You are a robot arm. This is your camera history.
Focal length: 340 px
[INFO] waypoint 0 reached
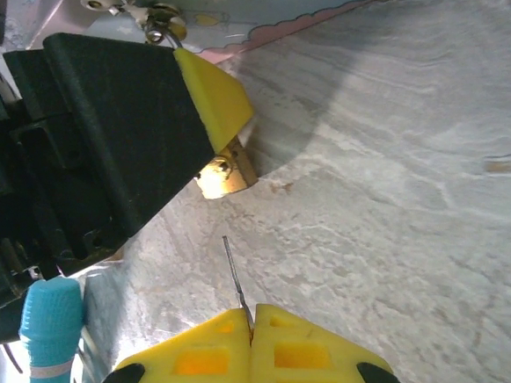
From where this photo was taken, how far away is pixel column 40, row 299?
25.9 cm
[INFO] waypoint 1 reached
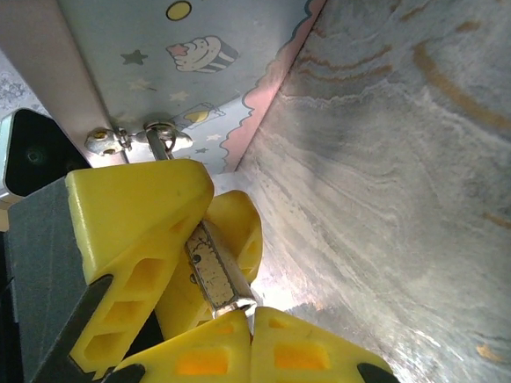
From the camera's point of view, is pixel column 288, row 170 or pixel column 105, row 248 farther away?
pixel column 288, row 170
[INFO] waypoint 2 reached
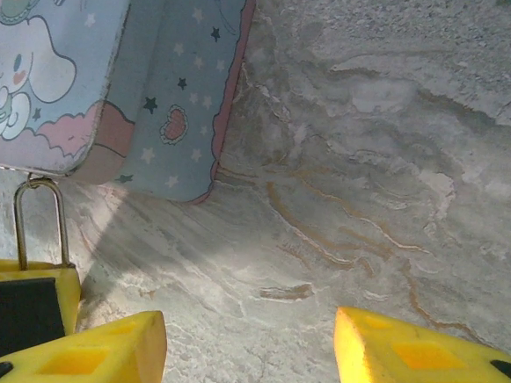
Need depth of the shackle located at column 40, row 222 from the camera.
24.2 cm
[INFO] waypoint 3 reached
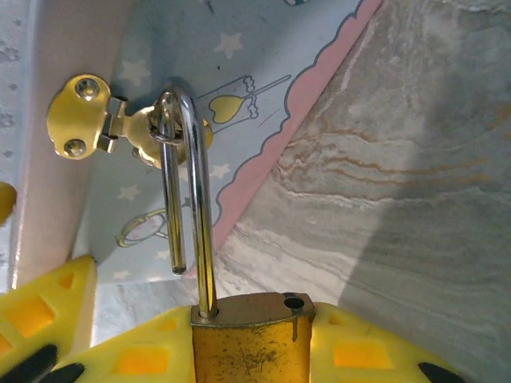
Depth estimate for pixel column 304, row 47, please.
9.3 cm
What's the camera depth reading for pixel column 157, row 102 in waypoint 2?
13.6 cm
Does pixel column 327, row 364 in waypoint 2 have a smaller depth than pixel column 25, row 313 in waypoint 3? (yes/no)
no
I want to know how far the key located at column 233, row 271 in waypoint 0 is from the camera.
14.9 cm
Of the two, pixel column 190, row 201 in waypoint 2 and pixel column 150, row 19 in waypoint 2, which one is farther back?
pixel column 190, row 201 in waypoint 2
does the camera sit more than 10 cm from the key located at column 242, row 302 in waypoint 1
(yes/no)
no
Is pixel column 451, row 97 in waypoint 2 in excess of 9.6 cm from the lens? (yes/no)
yes
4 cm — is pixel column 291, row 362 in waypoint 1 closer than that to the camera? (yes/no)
no
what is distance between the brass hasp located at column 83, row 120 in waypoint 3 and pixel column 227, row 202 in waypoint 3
5.8 cm
